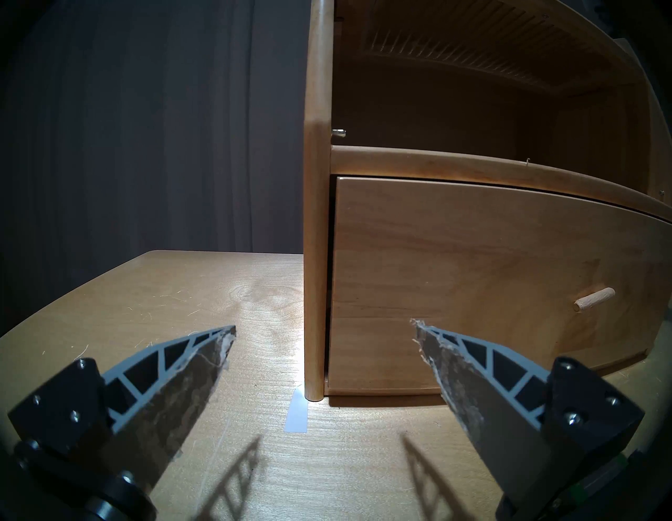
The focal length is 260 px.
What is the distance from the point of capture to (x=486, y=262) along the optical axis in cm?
14.5

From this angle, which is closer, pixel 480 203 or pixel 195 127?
pixel 480 203

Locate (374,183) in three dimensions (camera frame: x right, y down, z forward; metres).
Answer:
(0.022, -0.039, 0.129)

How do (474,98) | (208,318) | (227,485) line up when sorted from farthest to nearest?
(474,98), (208,318), (227,485)

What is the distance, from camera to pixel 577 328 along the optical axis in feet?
0.54

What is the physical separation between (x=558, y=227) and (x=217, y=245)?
3.414 ft

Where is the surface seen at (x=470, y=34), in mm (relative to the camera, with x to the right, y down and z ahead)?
(155, -254, 234)

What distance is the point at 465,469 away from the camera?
0.424 ft

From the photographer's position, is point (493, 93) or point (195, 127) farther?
point (195, 127)

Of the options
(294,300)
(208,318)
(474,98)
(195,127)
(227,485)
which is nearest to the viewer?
(227,485)

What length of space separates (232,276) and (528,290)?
15.10 inches

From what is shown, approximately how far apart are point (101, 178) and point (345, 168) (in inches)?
50.97

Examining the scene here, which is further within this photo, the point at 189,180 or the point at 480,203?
the point at 189,180

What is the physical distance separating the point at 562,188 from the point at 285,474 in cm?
23.8

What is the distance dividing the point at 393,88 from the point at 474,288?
0.38 metres

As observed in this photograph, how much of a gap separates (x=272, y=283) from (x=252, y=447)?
254 millimetres

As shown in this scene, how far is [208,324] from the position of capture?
0.888 feet

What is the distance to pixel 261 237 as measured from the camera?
98.4cm

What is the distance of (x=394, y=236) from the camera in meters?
0.14

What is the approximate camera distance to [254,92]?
2.769ft

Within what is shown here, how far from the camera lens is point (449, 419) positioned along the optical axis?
0.549ft

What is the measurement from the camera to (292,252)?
3.287 feet

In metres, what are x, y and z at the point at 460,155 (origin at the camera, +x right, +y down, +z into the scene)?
(0.070, -0.056, 0.132)
